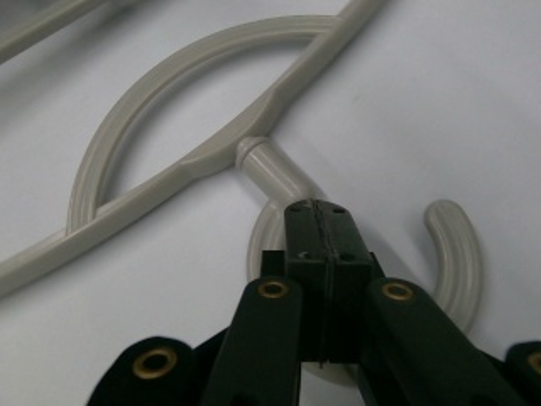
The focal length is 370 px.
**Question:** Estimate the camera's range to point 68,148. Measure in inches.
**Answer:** roughly 5.7 in

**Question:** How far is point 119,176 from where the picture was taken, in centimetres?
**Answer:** roughly 13.6 cm

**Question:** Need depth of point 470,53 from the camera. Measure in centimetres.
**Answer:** roughly 13.3 cm

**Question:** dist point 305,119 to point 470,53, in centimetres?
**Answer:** roughly 6.6 cm

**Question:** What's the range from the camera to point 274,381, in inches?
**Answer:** roughly 2.0 in

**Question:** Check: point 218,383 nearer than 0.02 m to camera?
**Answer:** no

